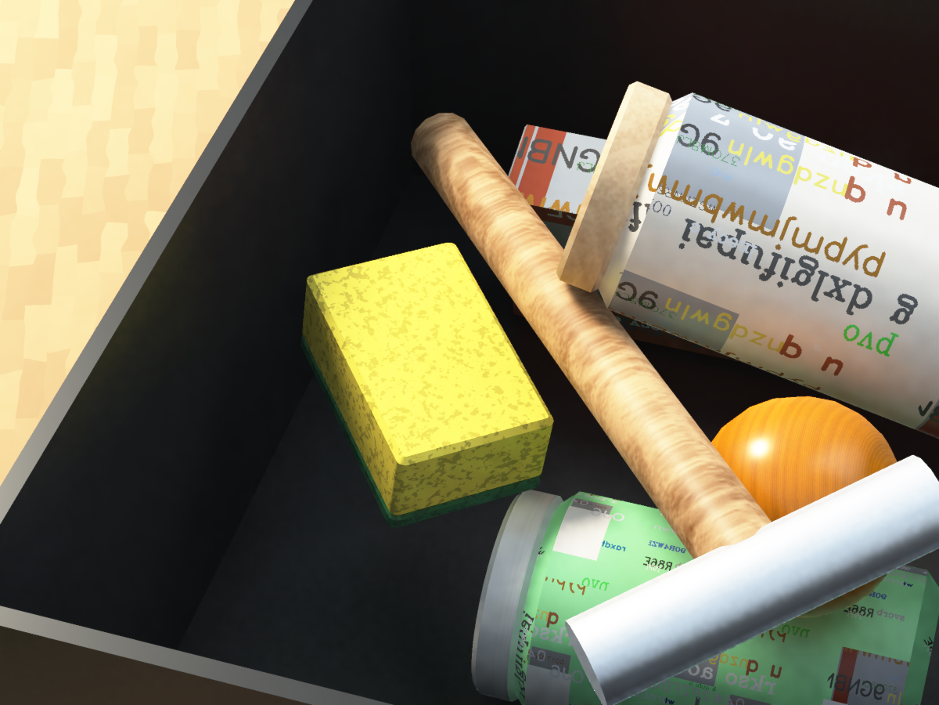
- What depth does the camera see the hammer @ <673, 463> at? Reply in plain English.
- The photo places the hammer @ <673, 463> at a depth of 25.6 inches.
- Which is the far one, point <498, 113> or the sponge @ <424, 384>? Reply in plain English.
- Of point <498, 113> and the sponge @ <424, 384>, the one sitting further away is point <498, 113>.
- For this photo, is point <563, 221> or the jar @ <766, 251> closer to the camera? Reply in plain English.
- In this photo, of point <563, 221> and the jar @ <766, 251>, the one closer to the camera is the jar @ <766, 251>.
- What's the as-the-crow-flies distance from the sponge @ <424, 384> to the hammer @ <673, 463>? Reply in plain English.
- Measured in 3D, the distance from the sponge @ <424, 384> to the hammer @ <673, 463> is 4.3 inches.
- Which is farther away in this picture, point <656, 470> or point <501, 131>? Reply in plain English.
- Given point <656, 470> and point <501, 131>, the farther one from the lens is point <501, 131>.
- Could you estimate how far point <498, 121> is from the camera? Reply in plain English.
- The z-distance from the camera to point <498, 121> is 36.9 inches.
